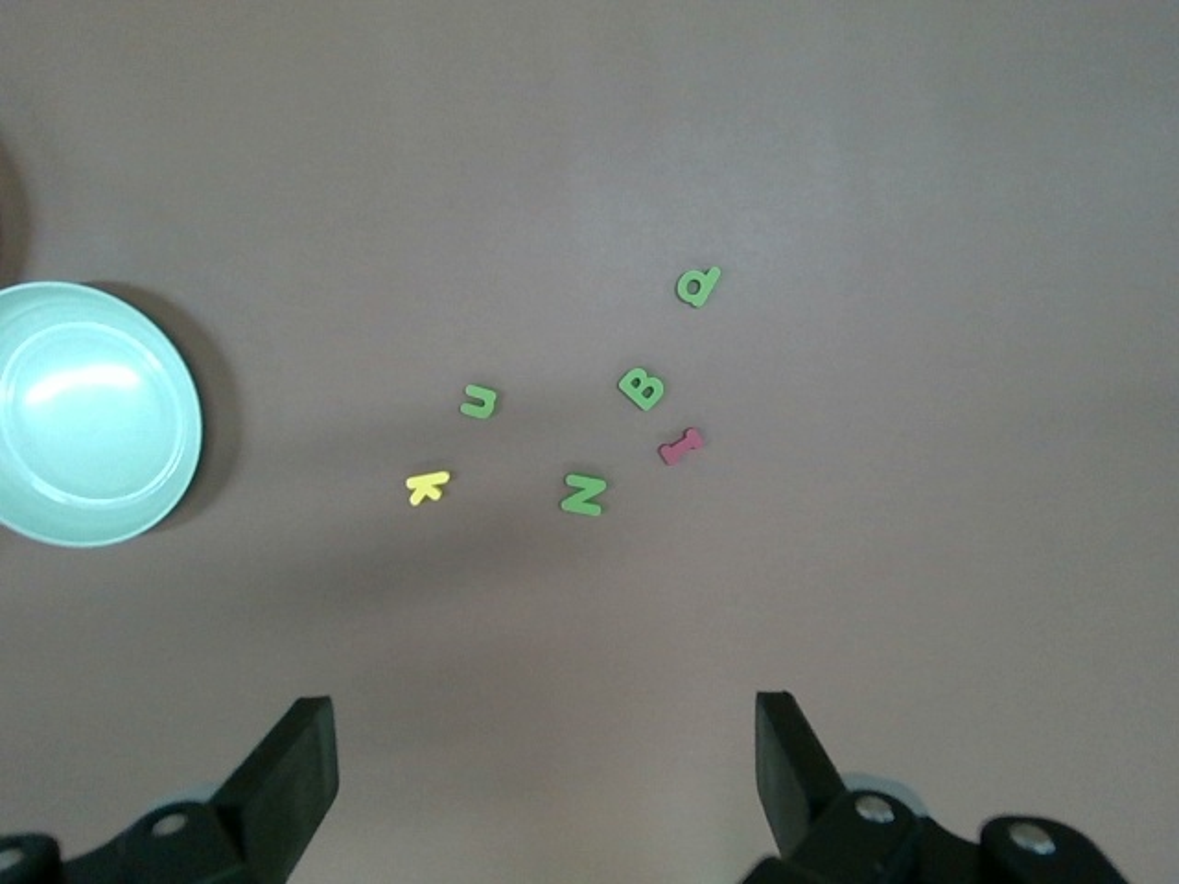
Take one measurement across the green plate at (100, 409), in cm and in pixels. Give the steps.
True size ~ 19.1 cm
Opposite edges: (100, 291), (100, 544)
Size in pixels = 544 - 291 = 253 px
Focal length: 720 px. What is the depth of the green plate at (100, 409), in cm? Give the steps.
Depth = focal length * true size / size in pixels = 720 * 19.1 / 253 = 54.4 cm
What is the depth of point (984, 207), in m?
0.53
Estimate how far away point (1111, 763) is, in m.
0.61
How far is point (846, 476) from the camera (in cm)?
56.4
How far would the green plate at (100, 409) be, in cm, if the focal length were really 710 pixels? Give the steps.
Depth = focal length * true size / size in pixels = 710 * 19.1 / 253 = 53.6 cm
